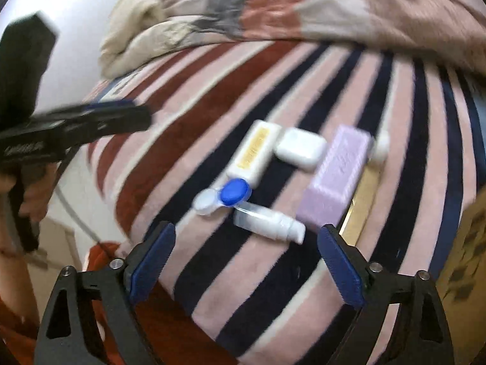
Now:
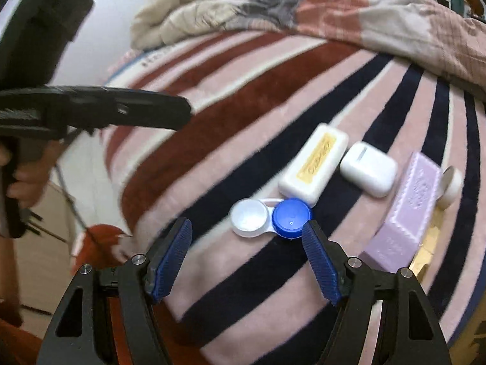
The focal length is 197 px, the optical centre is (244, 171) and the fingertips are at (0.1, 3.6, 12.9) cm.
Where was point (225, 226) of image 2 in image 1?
[191, 212]
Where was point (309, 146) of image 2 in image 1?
[246, 140]
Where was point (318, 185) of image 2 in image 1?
[255, 170]
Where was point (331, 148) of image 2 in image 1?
[265, 138]
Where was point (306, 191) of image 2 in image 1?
[246, 175]
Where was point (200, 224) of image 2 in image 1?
[175, 215]
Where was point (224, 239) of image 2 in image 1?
[192, 221]
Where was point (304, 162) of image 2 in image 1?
[243, 153]
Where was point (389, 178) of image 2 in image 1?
[317, 152]
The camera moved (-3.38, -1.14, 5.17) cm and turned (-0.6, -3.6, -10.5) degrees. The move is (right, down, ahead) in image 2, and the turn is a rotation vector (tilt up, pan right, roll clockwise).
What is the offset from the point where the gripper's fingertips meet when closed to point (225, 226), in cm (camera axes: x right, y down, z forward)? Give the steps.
Same point in image 1: (191, 212)
Lens distortion: too large to triangulate
Depth by eye ~ 15.2 cm
Right of the camera ~ -1.5 cm
Down from the camera ~ 4.4 cm
Offset = (right, down, depth) - fingertips = (-1.5, 4.4, 15.2) - (0.1, 3.6, 12.9) = (-1.6, 0.8, 2.3) cm
Between the fingers? no
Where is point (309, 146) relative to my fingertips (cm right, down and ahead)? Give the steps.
Same point in image 1: (246, 140)
Lens distortion: small
Corrected for the turn = (246, 140) rotated by (0.6, 3.6, 10.5) degrees = (264, 140)
Parallax in x = 264 - 309 = -45 px
Pixels from centre = 264 - 244 = 20 px
Depth = (focal length * move right - pixels from centre * move ahead) / parallax = (197 * (-3.38) - 20 * 5.17) / (-45) = (-665.86 - 103.4) / (-45) = -769.26 / (-45) = 17.1 cm
Right of the camera ~ 5.9 cm
Down from the camera ~ -2.3 cm
Offset = (right, down, depth) - fingertips = (5.9, -2.3, 17.1) - (0.1, 3.6, 12.9) = (5.8, -5.9, 4.2) cm
Between the fingers? no
